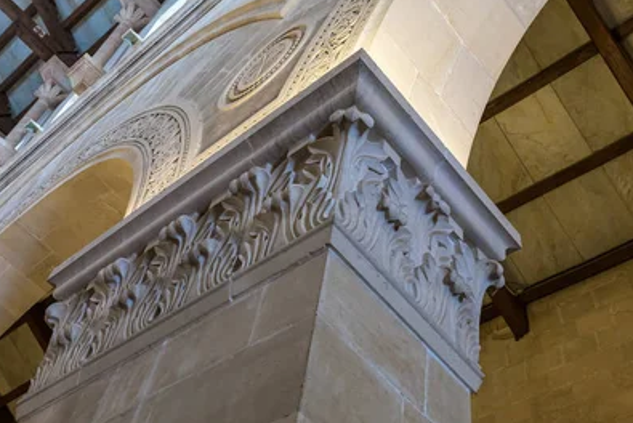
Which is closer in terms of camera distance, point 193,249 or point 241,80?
point 193,249

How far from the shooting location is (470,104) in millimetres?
3305

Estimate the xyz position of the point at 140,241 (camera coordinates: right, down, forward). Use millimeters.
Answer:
(-650, 109, 3051)

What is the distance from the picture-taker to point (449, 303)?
2602 millimetres

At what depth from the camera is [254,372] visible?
2039 millimetres

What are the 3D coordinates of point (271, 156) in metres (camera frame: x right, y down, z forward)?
(-0.14, -0.18, 2.69)

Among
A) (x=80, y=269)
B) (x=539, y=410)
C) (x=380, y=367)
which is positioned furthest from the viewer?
(x=539, y=410)

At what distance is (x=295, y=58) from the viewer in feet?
11.3

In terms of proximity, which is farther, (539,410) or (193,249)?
(539,410)

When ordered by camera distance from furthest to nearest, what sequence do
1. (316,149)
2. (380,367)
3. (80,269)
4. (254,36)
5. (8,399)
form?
(8,399) > (254,36) > (80,269) > (316,149) > (380,367)

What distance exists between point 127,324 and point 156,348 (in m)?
0.30

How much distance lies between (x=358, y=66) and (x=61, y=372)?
5.02ft

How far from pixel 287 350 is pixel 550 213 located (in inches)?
219

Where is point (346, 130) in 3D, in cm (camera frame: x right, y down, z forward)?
(9, -24, 251)

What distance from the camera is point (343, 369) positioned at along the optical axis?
2.00 meters

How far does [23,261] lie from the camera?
18.7 ft

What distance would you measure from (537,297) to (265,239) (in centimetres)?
534

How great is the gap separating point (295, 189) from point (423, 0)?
1221 mm

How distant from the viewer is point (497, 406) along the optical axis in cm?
686

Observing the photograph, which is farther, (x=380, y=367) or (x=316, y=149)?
(x=316, y=149)

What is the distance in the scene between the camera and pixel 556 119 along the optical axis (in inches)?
267

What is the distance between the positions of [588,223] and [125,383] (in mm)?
5348

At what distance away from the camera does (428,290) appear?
8.23 feet
